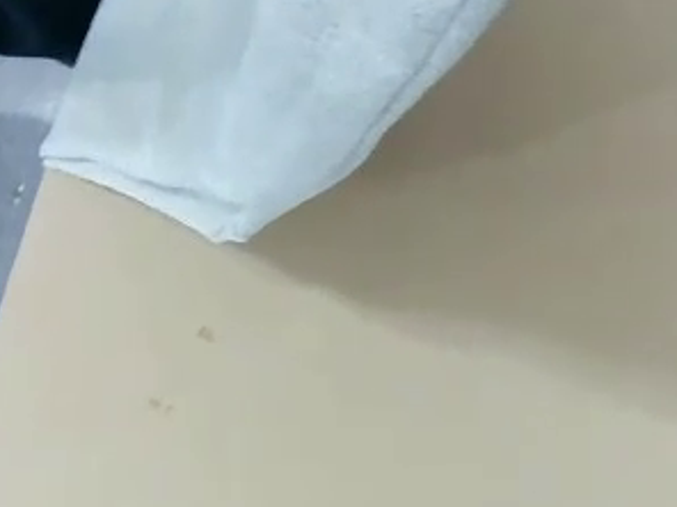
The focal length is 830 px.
The camera sees pixel 271,243 at a depth of 499 mm.
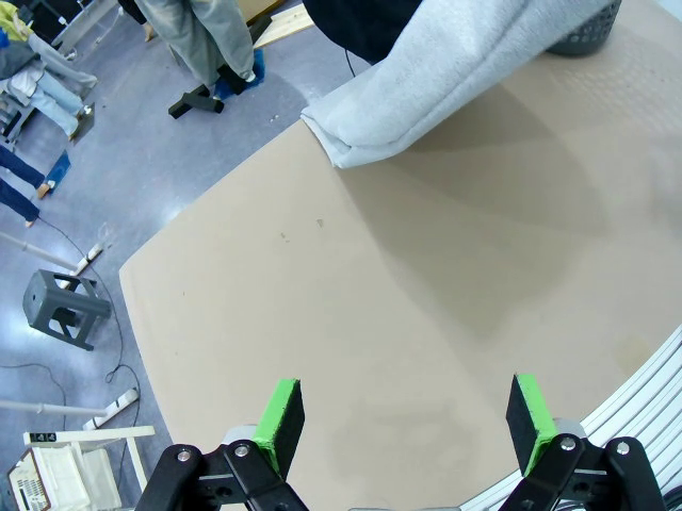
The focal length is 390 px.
The camera sees pixel 242,207 at a depth of 589 mm.
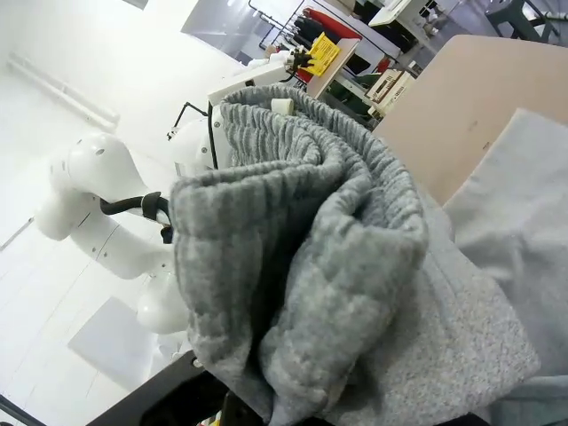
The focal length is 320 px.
The camera sees pixel 92,388 at a depth of 2198 mm.
